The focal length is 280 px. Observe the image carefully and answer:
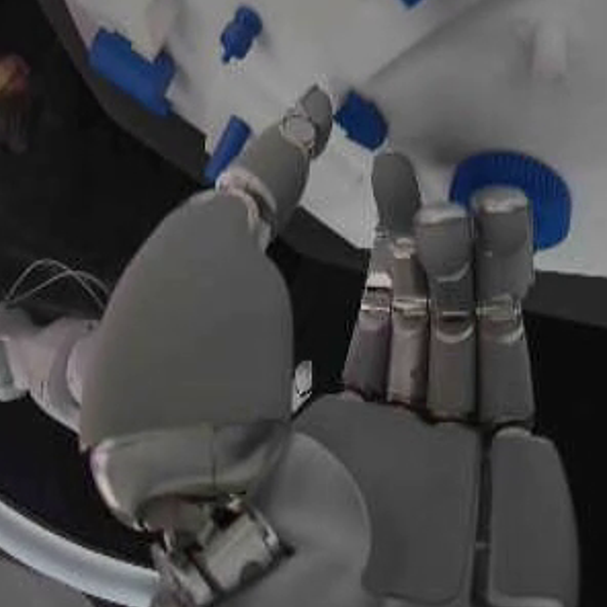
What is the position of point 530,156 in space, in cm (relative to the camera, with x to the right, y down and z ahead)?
(9.2, -4.4, 8.2)

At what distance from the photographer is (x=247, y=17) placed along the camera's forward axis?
9.0 cm

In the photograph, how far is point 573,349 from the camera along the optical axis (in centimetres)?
21.2

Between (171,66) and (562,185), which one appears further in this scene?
(171,66)

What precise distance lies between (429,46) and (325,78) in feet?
0.179

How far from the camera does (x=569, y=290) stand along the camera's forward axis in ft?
0.566

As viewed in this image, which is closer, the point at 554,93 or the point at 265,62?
the point at 554,93

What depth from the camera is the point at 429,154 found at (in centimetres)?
12.1

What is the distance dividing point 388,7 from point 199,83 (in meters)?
0.162

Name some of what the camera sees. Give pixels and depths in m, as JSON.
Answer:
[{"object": "blue gear", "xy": [550, 201], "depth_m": 0.082}]

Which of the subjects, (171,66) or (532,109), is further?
(171,66)

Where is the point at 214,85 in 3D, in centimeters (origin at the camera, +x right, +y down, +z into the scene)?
(-6.5, -11.7, 16.3)

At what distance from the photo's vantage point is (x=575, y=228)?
97 mm

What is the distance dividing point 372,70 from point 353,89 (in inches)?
0.99

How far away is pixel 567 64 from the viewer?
0.044 meters

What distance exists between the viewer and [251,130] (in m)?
0.167

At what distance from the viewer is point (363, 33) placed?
0.238 ft

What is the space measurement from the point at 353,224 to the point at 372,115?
179 mm
